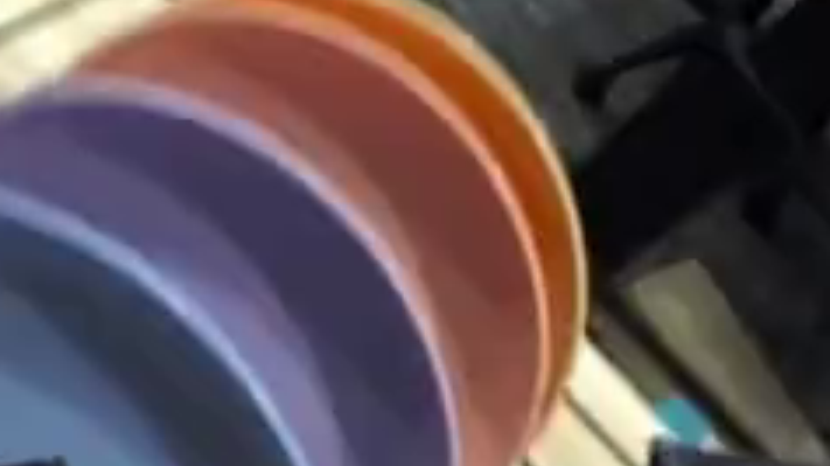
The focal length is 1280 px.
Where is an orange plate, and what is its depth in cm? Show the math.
Location: (267, 57)
Edge pixels: (192, 0), (538, 400)
Span in the image = √((538 - 192)² + (400 - 0)²) = 529 px
Physical span ≈ 14.4 cm
Depth = focal length · physical span / span in the image = 1280 · 14.4 / 529 = 34.8 cm
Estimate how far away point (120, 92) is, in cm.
30.2
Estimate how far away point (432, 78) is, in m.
0.348
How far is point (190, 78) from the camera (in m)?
0.357
